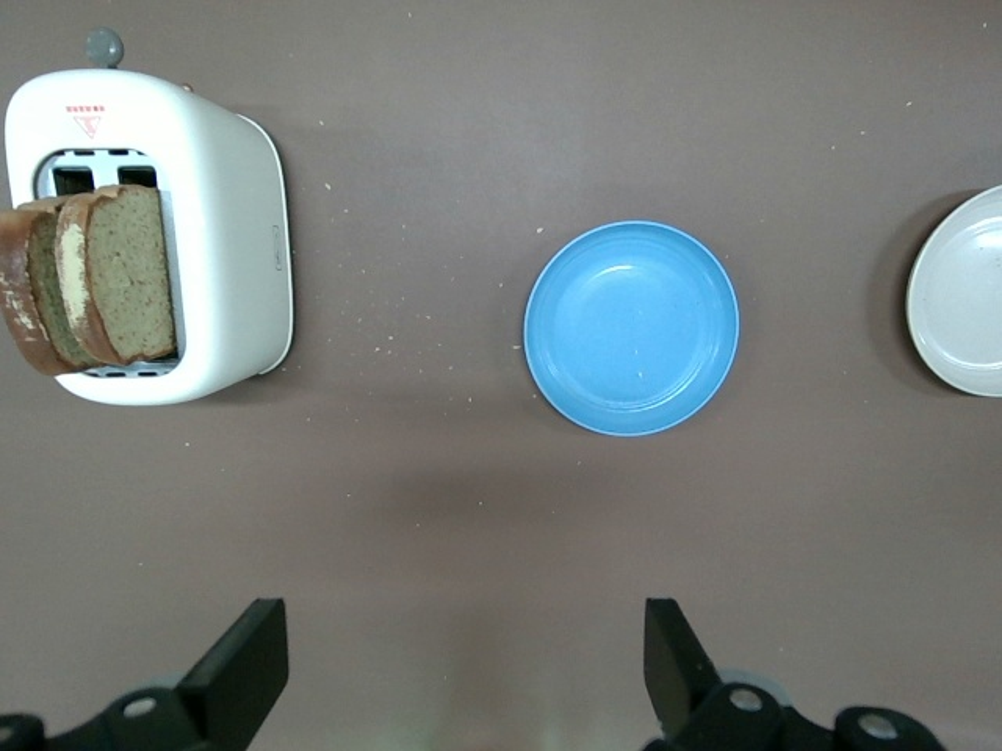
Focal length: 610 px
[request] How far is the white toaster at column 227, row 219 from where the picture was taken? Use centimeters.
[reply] The depth is 42.7 cm.
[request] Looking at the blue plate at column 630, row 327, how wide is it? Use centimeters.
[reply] I'd say 19.9 cm.
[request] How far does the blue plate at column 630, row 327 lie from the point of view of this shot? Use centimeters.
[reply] Around 57.3 cm.
